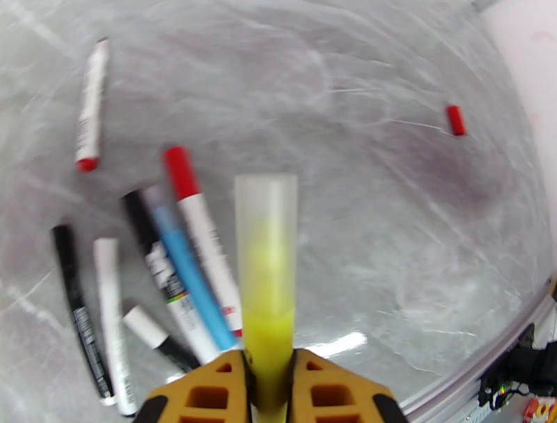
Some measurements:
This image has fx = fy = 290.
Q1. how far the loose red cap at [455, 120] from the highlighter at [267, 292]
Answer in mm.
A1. 348 mm.

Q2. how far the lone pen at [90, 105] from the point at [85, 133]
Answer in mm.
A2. 25 mm.

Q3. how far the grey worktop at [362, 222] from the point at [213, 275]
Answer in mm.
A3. 134 mm.

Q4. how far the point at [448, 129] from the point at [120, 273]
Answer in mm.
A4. 377 mm.

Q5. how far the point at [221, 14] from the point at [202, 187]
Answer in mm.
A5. 182 mm.

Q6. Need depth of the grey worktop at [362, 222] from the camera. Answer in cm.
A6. 24.7 cm.

